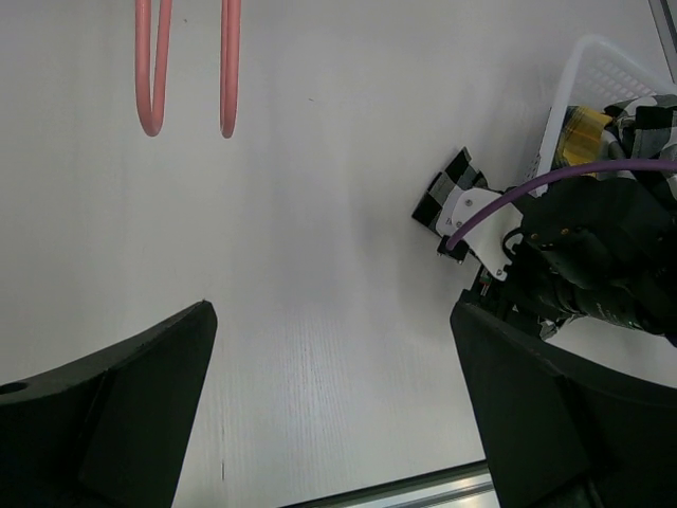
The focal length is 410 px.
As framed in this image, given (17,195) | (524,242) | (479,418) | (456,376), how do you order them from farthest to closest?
(456,376)
(17,195)
(524,242)
(479,418)

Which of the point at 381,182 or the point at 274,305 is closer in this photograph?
the point at 274,305

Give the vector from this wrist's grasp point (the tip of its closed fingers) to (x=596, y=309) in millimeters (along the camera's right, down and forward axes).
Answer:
(185, 18, 144)

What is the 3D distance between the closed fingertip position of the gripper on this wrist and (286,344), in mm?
285

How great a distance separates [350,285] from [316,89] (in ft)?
0.77

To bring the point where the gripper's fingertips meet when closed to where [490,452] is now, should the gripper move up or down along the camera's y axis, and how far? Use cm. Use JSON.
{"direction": "down", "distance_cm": 3.5}

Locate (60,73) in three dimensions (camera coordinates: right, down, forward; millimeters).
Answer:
(-278, -183, 405)

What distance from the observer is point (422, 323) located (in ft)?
1.54

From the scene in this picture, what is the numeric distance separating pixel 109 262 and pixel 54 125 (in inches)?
5.74

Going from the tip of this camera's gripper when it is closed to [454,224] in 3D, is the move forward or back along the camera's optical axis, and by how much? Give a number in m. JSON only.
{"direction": "forward", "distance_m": 0.209}

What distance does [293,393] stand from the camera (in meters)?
0.41

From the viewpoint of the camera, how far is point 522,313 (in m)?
0.36

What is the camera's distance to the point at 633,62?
1.738 feet

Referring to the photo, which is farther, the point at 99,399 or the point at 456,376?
the point at 456,376

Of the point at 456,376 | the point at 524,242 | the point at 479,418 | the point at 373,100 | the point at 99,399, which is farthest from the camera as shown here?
the point at 373,100

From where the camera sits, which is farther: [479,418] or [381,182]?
[381,182]

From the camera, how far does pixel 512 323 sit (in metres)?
0.37

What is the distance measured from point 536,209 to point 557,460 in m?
0.24

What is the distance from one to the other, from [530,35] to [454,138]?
24.1cm

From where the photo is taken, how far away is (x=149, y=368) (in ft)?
0.32

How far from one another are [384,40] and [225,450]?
51.3 centimetres

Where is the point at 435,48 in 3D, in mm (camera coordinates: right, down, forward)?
(129, -284, 555)

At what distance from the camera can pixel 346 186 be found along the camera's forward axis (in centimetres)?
47.5

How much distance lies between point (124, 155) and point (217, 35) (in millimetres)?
177

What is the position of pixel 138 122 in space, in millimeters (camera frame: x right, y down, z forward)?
(-207, -139, 419)

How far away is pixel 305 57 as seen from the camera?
492 mm

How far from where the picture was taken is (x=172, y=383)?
11.1cm
